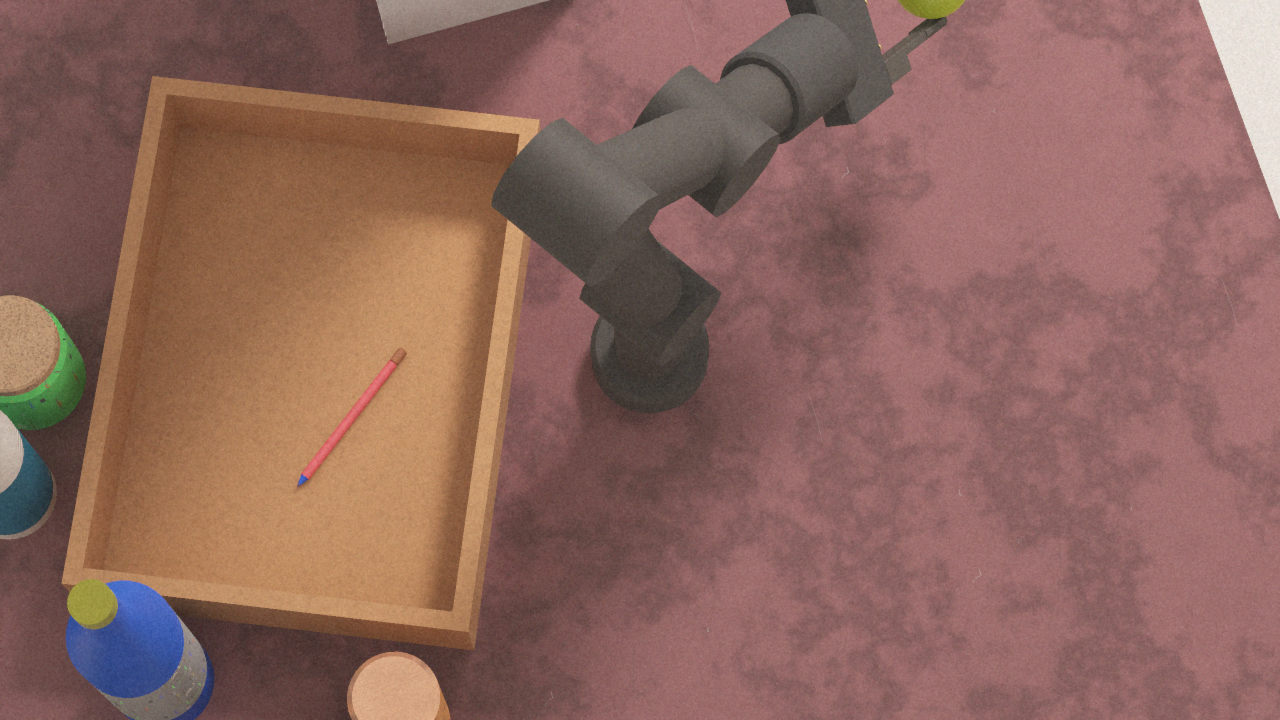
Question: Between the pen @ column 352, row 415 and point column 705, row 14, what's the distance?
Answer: I get 0.43 m.

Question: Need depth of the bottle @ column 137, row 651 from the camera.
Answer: Close to 1.96 m.

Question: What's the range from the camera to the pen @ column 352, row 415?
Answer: About 2.22 m.

